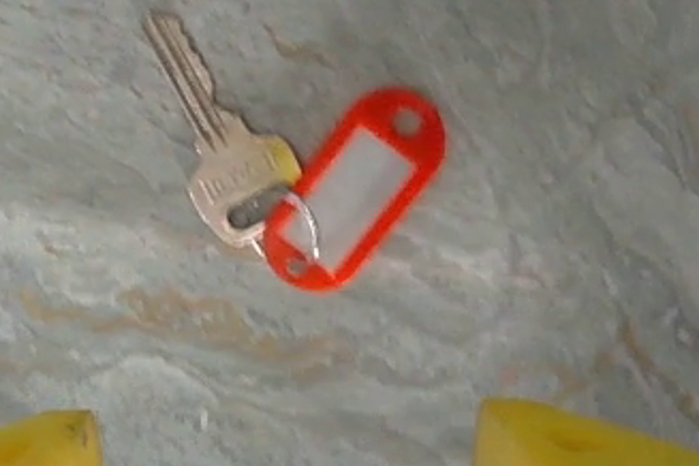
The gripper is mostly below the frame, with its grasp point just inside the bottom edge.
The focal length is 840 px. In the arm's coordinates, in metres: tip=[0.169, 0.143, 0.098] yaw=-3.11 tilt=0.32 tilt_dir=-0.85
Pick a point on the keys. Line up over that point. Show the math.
Keys: at (289, 174)
Spot straight below the gripper: (369, 219)
Gap right in the picture ≈ -0.017 m
Gap up in the picture ≈ 0.009 m
Picture right, in the arm's axes = (cos(yaw), sin(yaw)) = (cos(-3.11), sin(-3.11)) = (-1.000, -0.032)
Picture up, in the arm's axes = (-sin(yaw), cos(yaw)) = (0.032, -1.000)
Move = gap right × picture right + gap up × picture up = -0.017 × (-1.000, -0.032) + 0.009 × (0.032, -1.000) = (0.017, -0.008) m
Target = tip + move = (0.169, 0.143) + (0.017, -0.008) = (0.186, 0.135) m
Distance to move = √(0.017² + (-0.008)²) = 0.019 m
Lined up to begin with (within 0.02 m)? 0.019 < 0.02, so yes
